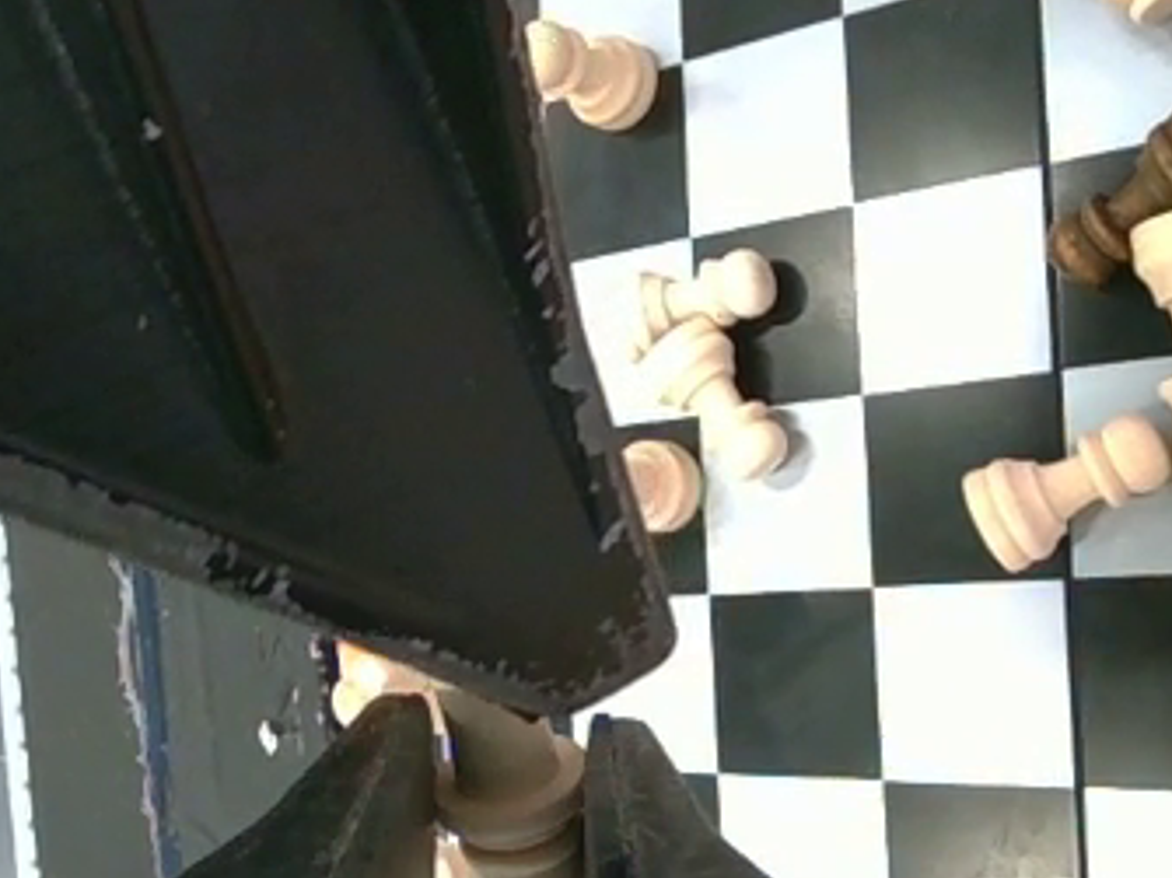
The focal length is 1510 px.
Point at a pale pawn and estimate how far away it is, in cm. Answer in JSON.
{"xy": [1023, 498], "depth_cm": 21.9}
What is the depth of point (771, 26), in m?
0.26
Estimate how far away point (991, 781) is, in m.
0.23
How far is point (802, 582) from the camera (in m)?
0.25
